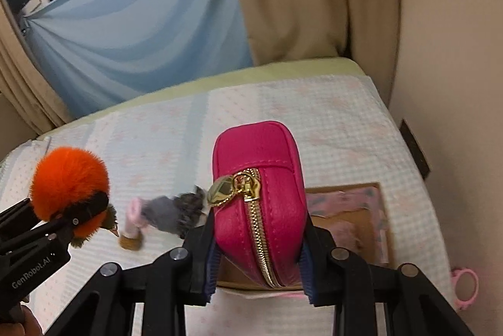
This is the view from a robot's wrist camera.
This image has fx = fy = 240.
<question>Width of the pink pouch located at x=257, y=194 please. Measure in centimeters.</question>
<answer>3.7</answer>
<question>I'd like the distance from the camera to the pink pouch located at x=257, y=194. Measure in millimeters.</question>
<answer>89</answer>
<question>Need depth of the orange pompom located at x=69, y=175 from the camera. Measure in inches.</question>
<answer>5.4</answer>
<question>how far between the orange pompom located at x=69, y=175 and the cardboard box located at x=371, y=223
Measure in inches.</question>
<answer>17.5</answer>
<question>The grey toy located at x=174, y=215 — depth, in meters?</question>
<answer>0.450</answer>
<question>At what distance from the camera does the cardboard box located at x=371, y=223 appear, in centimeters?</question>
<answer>38.2</answer>
